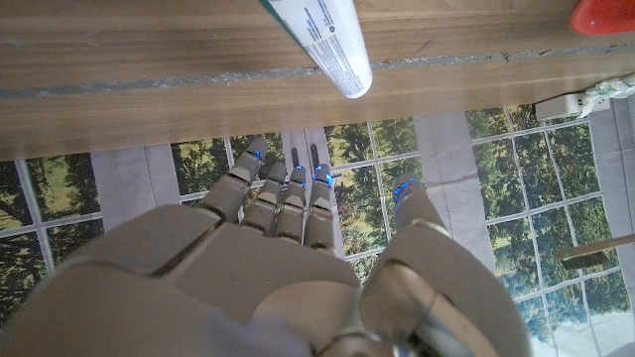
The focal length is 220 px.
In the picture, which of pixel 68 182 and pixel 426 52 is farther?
pixel 68 182

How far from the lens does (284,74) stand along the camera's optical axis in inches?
9.83

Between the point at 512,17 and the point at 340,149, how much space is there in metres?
0.35

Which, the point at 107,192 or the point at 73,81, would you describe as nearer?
the point at 73,81

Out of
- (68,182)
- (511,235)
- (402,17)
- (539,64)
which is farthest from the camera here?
(511,235)

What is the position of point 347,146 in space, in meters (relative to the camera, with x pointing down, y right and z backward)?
(-0.088, 0.063, -0.528)

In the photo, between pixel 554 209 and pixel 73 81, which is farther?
pixel 554 209

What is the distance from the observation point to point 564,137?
0.64 m

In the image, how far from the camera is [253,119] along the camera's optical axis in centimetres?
38.6

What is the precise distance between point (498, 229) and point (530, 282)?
0.525 ft

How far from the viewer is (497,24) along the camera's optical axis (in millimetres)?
214

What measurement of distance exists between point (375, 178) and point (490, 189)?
0.32 metres

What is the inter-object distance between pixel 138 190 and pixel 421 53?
0.56 metres

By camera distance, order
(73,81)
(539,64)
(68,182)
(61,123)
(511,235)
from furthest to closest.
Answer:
1. (511,235)
2. (68,182)
3. (539,64)
4. (61,123)
5. (73,81)

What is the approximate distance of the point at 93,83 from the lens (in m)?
0.21

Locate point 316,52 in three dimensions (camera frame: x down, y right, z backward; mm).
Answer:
(-96, -4, -171)

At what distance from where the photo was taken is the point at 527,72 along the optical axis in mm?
363

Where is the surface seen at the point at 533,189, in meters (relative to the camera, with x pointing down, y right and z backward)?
(0.010, 0.579, -0.607)

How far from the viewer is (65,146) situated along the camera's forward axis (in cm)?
38.3

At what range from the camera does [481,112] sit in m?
0.59

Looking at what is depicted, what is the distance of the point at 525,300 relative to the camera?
59.0 centimetres

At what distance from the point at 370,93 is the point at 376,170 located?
22.3 cm

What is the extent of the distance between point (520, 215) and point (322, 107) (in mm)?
607
